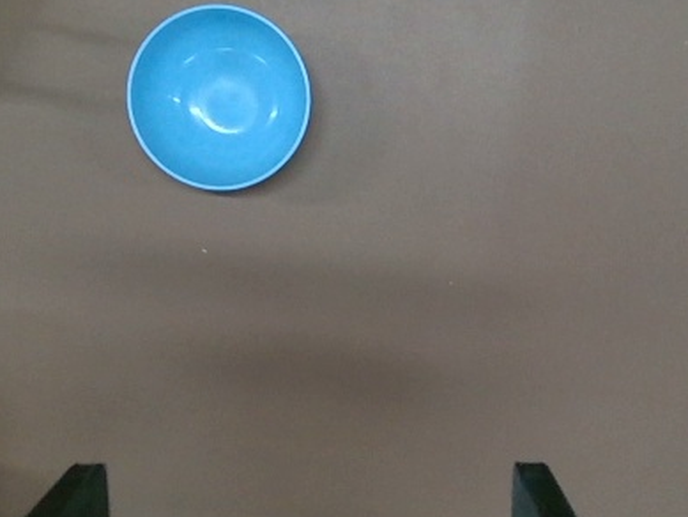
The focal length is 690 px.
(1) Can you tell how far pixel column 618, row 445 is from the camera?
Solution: 60.1 cm
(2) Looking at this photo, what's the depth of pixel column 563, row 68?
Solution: 54.3 cm
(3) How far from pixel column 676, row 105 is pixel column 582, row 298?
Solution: 17.6 cm
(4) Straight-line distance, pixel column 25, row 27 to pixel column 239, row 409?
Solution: 35.9 cm
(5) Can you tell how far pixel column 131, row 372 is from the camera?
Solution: 59.1 cm
